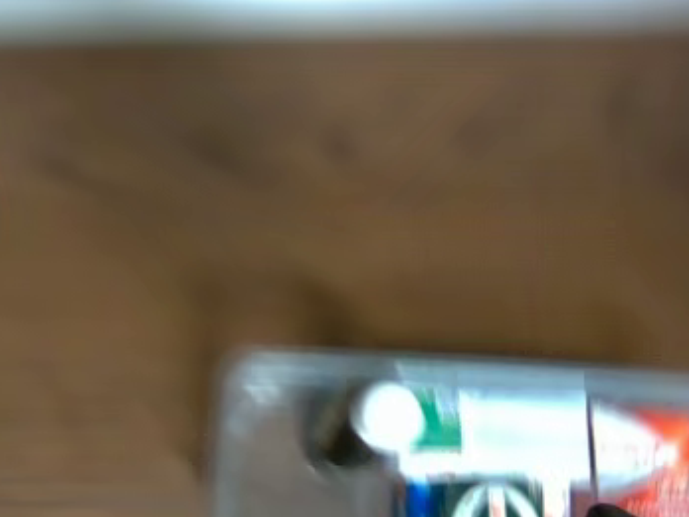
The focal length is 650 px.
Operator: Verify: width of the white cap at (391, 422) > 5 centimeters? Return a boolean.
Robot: False
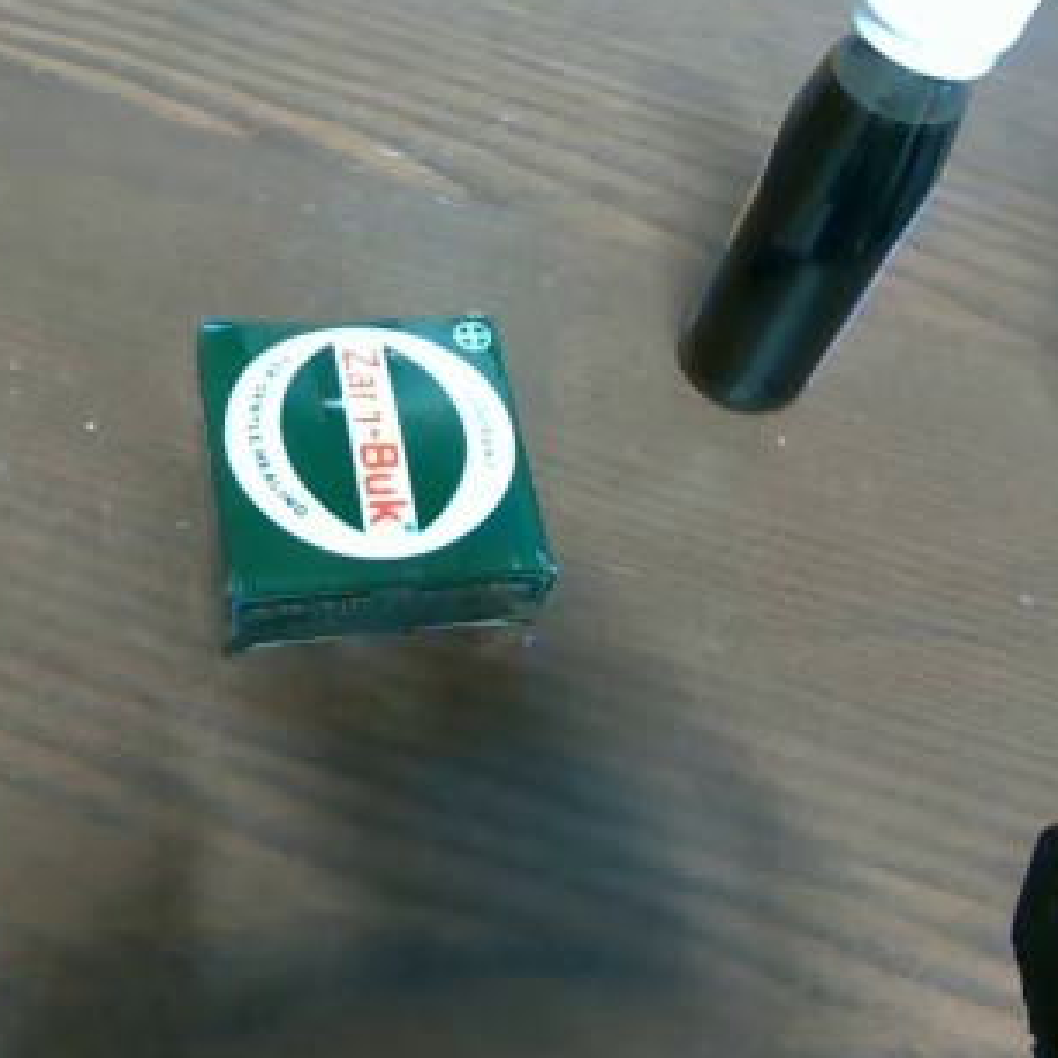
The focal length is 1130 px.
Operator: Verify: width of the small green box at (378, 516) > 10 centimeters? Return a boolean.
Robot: False
